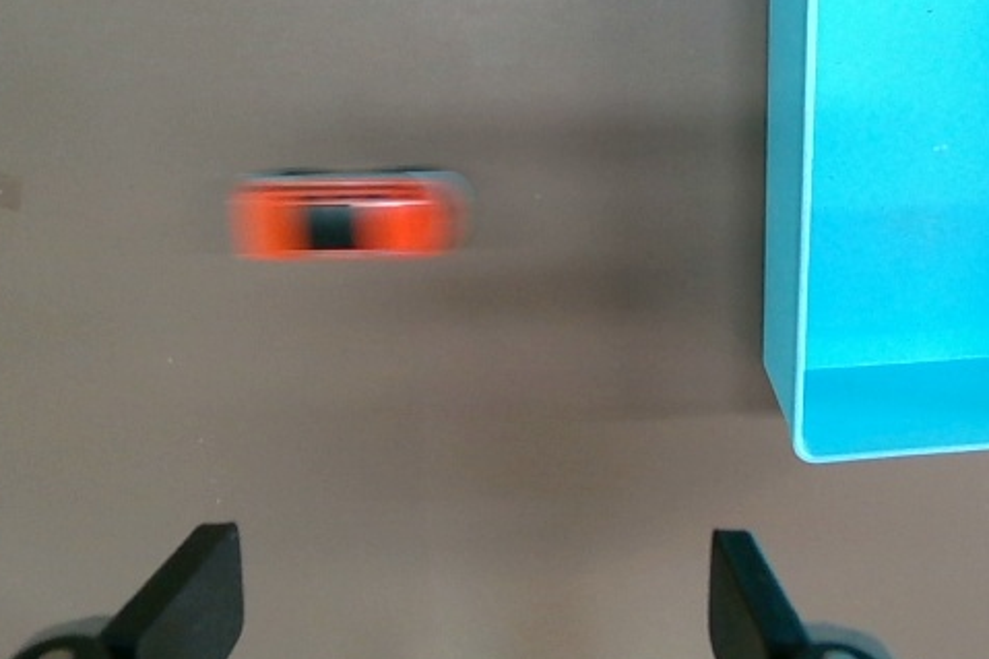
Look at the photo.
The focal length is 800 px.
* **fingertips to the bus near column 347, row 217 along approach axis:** 344 mm.
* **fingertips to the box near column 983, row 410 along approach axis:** 318 mm.
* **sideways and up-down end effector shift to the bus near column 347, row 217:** Left 103 mm, then up 46 mm.
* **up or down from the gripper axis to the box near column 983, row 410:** Down.
